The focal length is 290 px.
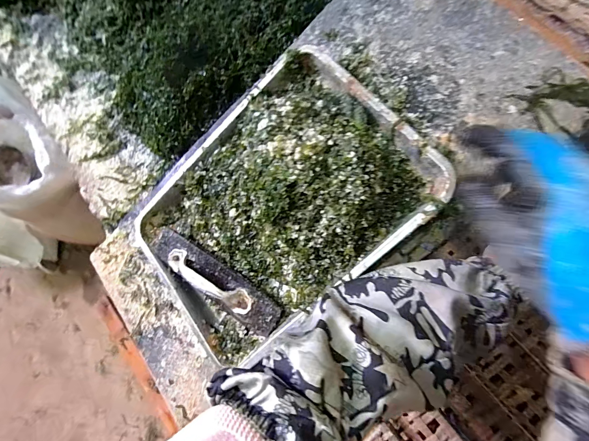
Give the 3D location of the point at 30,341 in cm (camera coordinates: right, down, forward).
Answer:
(-115.9, 53.2, 129.4)

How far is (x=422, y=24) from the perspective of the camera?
38.9cm

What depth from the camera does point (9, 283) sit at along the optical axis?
1362 mm

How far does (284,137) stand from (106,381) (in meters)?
1.406

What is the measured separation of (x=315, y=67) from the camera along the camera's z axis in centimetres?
40.7

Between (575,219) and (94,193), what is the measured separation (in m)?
0.717

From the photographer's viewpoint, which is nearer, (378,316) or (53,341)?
(378,316)

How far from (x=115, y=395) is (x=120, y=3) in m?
1.403

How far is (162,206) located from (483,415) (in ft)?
1.714

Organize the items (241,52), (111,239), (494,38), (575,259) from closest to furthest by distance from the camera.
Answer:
(575,259), (494,38), (111,239), (241,52)

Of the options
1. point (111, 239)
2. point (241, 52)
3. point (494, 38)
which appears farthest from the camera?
point (241, 52)

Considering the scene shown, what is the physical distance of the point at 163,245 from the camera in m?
0.442

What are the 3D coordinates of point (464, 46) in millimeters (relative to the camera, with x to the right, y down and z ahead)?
(214, -219, 371)

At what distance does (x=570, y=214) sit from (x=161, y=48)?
2.193ft

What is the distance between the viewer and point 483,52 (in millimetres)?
365

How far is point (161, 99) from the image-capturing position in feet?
1.818

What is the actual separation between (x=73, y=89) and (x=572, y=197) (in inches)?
34.50

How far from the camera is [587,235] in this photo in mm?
178

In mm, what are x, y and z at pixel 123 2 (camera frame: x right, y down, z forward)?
(-385, -492, 665)

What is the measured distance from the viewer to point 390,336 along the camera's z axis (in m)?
0.241

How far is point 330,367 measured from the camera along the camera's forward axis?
203mm

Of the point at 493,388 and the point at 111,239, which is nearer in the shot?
the point at 493,388

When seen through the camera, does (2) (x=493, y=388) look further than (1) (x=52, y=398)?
No
